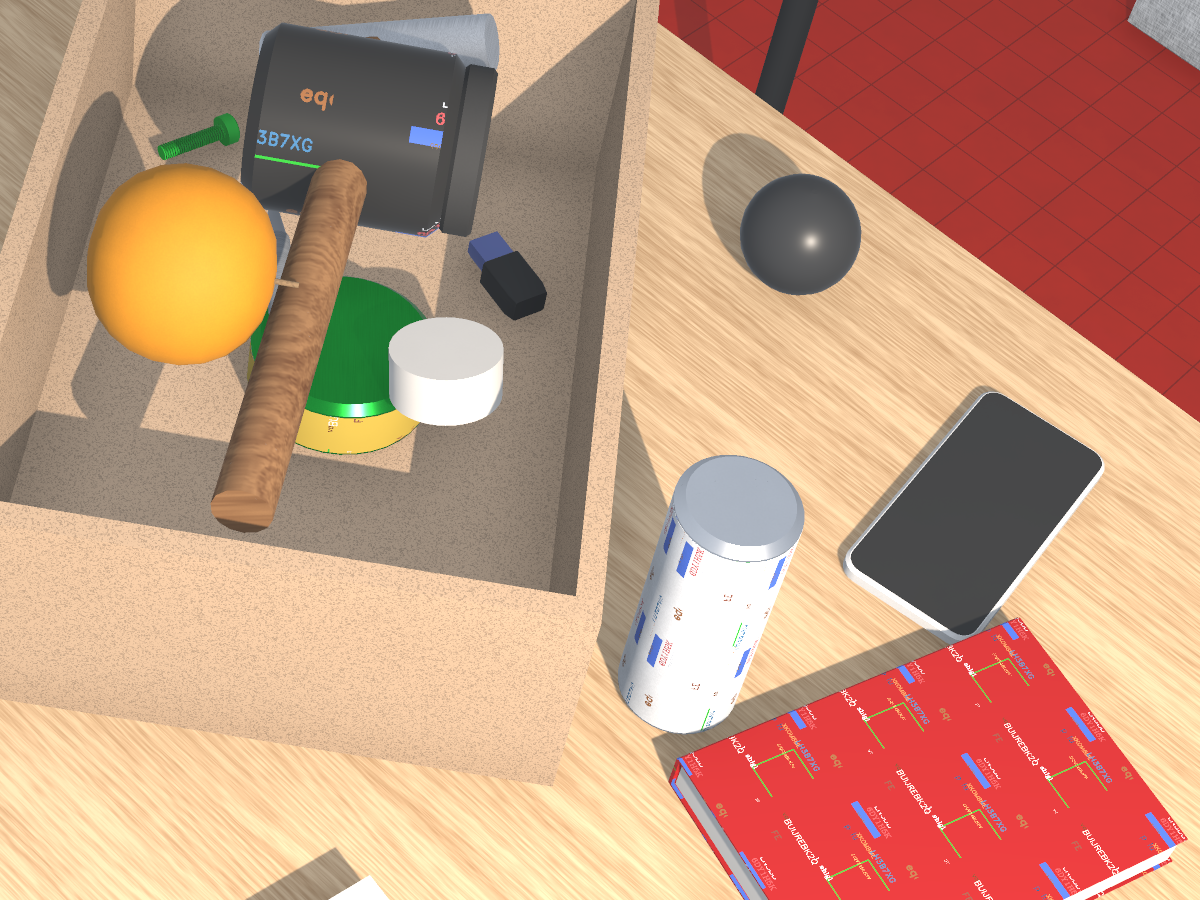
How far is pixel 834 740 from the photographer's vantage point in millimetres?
1052

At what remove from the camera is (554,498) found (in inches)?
44.48

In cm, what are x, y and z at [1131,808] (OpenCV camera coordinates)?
(22.7, 15.3, 105.6)

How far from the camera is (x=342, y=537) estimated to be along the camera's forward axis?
3.594 ft

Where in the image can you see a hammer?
(315,294)

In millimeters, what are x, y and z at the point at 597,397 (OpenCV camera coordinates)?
(-1, -22, 1017)

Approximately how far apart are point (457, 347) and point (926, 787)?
0.28 metres

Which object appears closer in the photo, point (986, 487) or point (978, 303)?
point (986, 487)

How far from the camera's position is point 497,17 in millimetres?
1199

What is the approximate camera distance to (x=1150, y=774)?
1094 mm

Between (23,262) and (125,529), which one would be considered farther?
(23,262)

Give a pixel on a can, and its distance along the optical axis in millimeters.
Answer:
(709, 592), 981 millimeters

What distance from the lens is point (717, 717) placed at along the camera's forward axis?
1.06 m

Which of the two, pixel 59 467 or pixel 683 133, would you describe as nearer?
pixel 59 467

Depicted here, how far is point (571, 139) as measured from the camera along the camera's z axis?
125.6 cm

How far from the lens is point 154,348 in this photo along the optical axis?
3.319ft

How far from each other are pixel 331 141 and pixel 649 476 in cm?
21.4

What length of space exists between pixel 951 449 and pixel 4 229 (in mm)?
464

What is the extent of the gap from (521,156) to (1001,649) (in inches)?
14.35
